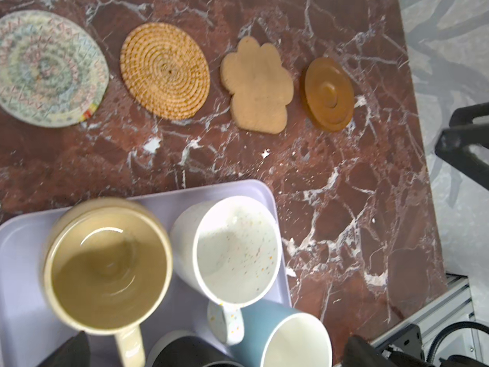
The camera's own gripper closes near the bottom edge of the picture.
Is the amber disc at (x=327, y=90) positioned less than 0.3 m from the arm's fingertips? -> No.
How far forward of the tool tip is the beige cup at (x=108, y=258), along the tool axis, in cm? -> 14.9
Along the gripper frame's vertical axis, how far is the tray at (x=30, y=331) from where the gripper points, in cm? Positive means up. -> -11.8
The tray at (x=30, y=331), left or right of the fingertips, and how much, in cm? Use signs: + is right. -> -16.6
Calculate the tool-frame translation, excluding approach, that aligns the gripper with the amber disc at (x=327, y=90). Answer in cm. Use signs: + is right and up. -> (18.4, 4.7)
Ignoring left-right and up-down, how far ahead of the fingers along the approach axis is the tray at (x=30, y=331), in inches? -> 4.1
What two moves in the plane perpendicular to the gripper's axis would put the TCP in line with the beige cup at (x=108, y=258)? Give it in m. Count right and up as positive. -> (-0.103, -0.076)
